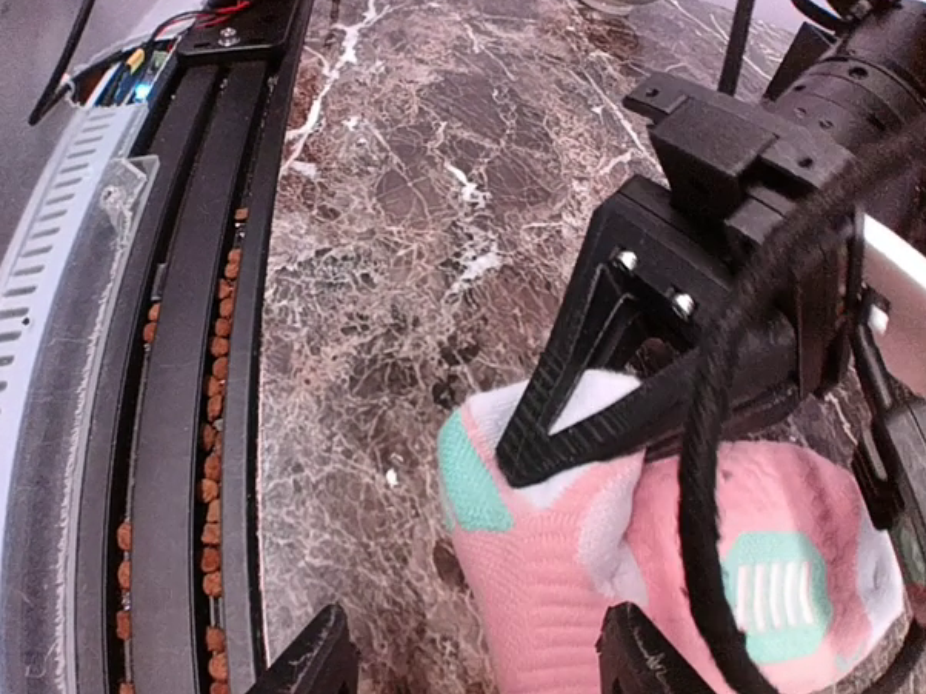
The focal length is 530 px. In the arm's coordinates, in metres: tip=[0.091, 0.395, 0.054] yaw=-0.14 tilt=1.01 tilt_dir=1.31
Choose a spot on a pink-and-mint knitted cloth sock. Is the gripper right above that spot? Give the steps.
Pink-and-mint knitted cloth sock: pixel (565, 548)
Going straight down, the gripper lands at: (450, 641)
Offset right in the image ≈ 0.022 m
Offset up in the image ≈ 0.019 m
Image right, in the arm's axes = (cos(yaw), sin(yaw)) = (cos(-0.14), sin(-0.14)) = (0.990, -0.140)
Image up, in the arm's axes = (-sin(yaw), cos(yaw)) = (0.140, 0.990)
Move = offset right × image right + offset up × image up = 0.022 × (0.990, -0.140) + 0.019 × (0.140, 0.990) = (0.024, 0.016) m
New position = tip + move = (0.091, 0.395) + (0.024, 0.016) = (0.115, 0.411) m
Distance to move = √(0.024² + 0.016²) = 0.029 m
Lined up (within 0.02 m)? 0.029 ≥ 0.02, so no
